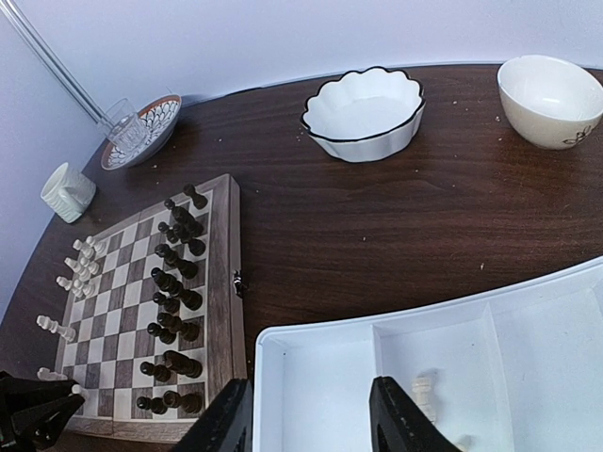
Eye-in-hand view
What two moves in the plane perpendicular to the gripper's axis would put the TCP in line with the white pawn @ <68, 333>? Left 30.0 cm; down 16.2 cm
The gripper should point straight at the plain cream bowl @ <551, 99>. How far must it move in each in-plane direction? Right 26.7 cm; up 10.8 cm
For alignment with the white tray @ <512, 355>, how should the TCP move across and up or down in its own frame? Right 14.4 cm; down 7.1 cm
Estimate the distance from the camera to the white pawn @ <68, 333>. About 30.7 cm
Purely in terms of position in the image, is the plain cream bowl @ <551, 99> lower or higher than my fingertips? Higher
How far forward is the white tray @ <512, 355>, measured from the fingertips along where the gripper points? About 6.6 cm
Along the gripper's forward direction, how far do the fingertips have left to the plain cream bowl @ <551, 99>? About 23.2 cm
